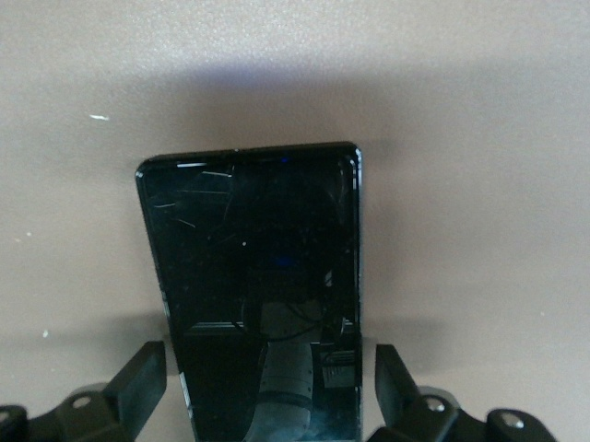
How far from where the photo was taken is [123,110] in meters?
0.112

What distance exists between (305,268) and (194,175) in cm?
4.6

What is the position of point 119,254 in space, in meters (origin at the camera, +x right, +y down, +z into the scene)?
(-0.066, 0.012, 0.131)

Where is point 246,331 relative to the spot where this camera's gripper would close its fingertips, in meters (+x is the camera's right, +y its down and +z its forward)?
(-0.007, -0.021, -0.038)

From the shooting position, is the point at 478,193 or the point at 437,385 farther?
the point at 437,385

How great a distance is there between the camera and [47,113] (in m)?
0.112

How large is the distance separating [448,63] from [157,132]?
94mm

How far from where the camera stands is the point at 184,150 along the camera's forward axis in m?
0.117

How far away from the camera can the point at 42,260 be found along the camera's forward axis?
5.16 inches

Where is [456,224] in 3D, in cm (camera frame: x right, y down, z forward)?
(5.8, 0.1, 12.9)

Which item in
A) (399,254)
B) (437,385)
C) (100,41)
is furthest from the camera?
(437,385)

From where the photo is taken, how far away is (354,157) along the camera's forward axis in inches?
4.22

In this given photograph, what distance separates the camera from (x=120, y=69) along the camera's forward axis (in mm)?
108

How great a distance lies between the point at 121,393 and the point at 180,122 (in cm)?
8.9

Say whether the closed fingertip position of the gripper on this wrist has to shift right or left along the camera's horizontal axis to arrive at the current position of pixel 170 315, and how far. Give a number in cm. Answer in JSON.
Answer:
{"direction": "left", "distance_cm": 3.4}

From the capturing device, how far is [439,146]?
0.389 ft

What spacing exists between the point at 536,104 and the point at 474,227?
4.5 cm

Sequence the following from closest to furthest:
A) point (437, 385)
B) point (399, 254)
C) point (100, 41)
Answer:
point (100, 41) → point (399, 254) → point (437, 385)

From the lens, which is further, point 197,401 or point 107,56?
point 197,401

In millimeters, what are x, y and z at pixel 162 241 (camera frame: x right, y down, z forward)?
(-43, 6, 114)

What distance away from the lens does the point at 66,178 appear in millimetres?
120

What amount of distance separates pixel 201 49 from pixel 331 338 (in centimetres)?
10.4

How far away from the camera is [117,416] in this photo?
11.0 centimetres

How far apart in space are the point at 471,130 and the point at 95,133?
123 millimetres

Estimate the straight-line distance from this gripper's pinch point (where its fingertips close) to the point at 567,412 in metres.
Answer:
0.139

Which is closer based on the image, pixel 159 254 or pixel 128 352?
pixel 159 254

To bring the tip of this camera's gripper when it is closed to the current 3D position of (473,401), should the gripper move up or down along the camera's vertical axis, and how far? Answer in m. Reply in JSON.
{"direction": "down", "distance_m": 0.022}
